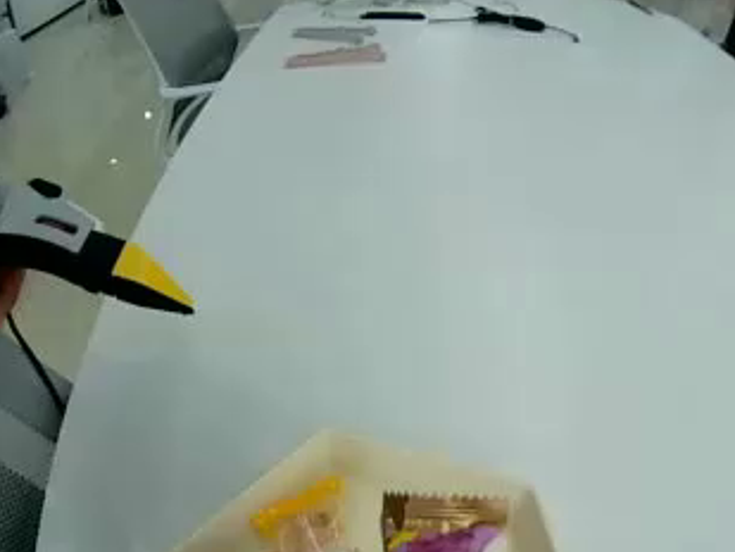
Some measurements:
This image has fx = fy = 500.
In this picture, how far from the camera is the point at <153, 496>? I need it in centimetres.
Roughly 26.3 centimetres from the viewpoint.
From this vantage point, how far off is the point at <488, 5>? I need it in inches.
About 37.8 inches from the camera.
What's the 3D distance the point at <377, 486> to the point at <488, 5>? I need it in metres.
My estimate is 1.034 metres.
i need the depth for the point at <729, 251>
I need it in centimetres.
I'd estimate 41.7 centimetres.
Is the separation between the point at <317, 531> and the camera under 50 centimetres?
yes
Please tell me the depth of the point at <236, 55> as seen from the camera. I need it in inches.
Roughly 56.1 inches from the viewpoint.
